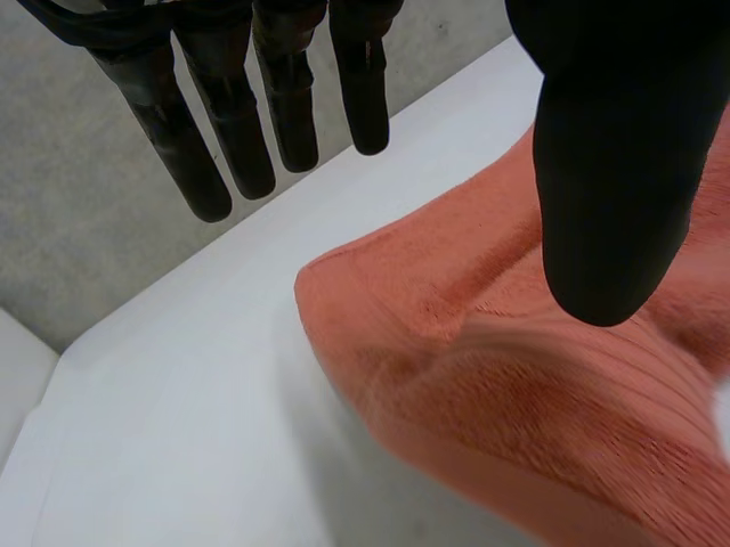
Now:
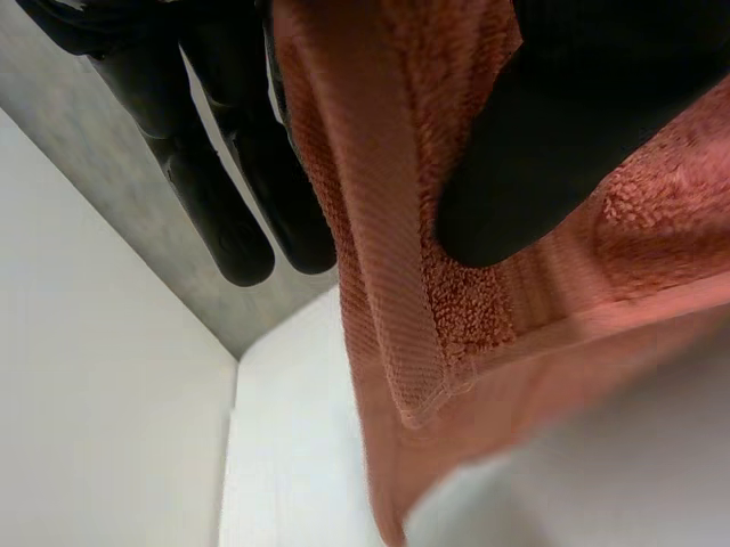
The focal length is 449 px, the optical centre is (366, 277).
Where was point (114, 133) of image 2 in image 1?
out of view
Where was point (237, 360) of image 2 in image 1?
[59, 355]
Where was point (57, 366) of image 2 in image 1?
out of view
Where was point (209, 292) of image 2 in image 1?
[17, 275]
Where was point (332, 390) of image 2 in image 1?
[142, 375]
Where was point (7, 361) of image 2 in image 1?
out of view
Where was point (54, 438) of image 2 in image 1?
out of view
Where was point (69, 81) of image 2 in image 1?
out of view
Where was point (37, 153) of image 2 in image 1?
out of view
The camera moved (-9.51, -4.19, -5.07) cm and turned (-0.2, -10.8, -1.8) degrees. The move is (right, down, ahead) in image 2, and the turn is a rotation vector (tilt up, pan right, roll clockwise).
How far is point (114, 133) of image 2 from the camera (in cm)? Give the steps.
Same point in image 1: out of view, so can't triangulate
Depth ≈ 64.6 cm
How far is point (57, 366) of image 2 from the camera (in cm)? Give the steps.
Same point in image 1: out of view, so can't triangulate
Depth ≈ 40.8 cm
